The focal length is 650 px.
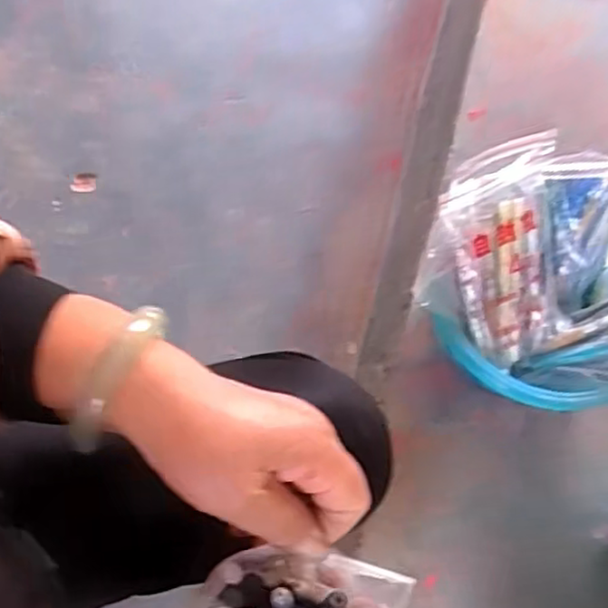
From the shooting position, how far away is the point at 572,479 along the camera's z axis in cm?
70.1

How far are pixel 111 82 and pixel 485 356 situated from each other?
26.12 inches

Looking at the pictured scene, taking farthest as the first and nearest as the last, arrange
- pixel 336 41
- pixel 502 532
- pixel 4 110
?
pixel 336 41, pixel 4 110, pixel 502 532

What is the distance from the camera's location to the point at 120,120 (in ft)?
3.138

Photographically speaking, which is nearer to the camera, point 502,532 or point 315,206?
point 502,532

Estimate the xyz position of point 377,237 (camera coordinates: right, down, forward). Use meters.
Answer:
(0.086, -0.078, 0.967)

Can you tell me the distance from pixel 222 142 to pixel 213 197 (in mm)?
83

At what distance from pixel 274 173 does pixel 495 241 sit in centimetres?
42.7

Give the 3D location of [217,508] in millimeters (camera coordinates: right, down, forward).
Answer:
(-36, 85, 258)

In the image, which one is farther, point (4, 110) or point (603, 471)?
point (4, 110)

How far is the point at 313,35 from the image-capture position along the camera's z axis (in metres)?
1.082

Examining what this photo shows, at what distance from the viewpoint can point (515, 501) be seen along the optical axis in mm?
678

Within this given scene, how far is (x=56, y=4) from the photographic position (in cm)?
101.3

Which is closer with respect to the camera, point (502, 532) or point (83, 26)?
point (502, 532)

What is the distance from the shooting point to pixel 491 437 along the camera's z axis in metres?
0.692

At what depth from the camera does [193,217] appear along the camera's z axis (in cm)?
94.0

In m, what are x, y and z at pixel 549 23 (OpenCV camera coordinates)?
(0.265, -0.309, 0.934)

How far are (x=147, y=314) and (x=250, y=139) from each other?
754 millimetres

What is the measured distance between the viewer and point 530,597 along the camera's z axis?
0.634 metres

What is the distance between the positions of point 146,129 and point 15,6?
28.6 cm

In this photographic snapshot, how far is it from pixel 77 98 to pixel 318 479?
84.3 centimetres

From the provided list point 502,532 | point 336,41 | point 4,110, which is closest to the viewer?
point 502,532

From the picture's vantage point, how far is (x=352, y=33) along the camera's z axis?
42.89 inches
